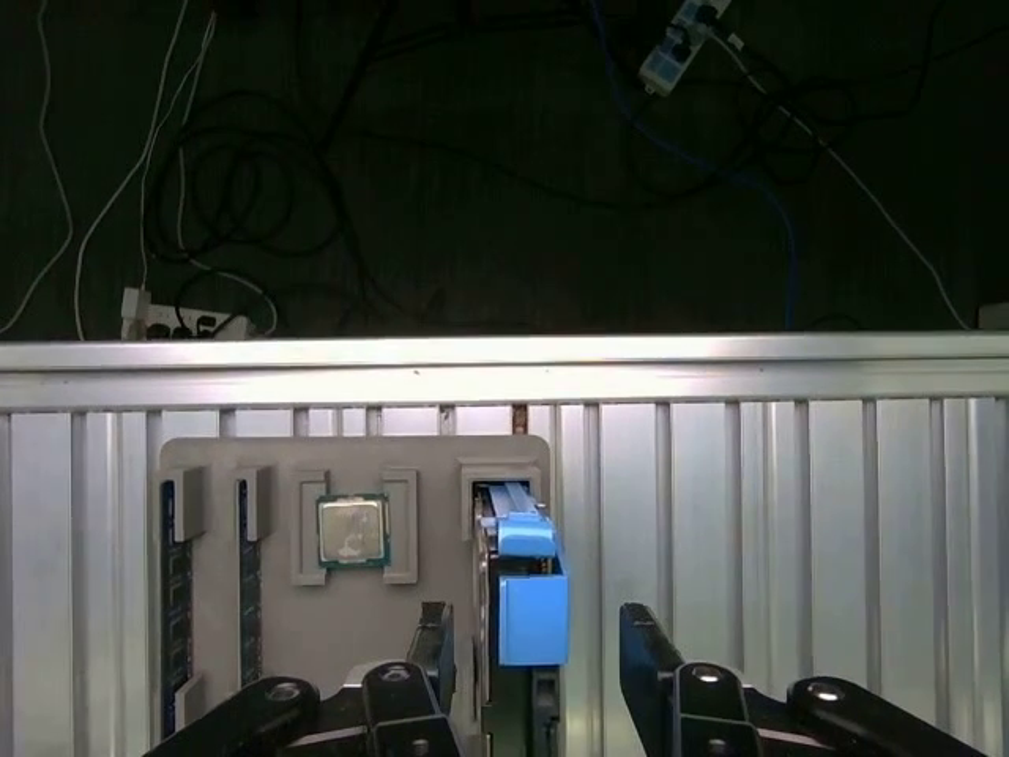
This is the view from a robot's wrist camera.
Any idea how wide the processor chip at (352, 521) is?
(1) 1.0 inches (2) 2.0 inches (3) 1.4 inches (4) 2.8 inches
(3) 1.4 inches

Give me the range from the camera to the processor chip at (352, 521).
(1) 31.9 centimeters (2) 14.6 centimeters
(1) 31.9 centimeters

